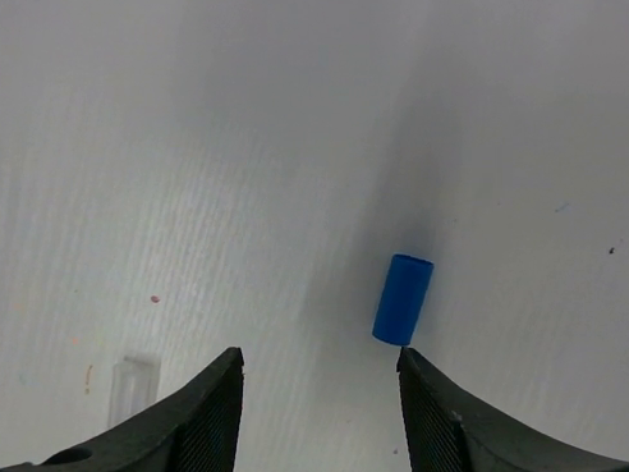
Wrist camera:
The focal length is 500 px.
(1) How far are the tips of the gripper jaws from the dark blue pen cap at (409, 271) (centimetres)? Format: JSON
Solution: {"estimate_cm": 5.0}
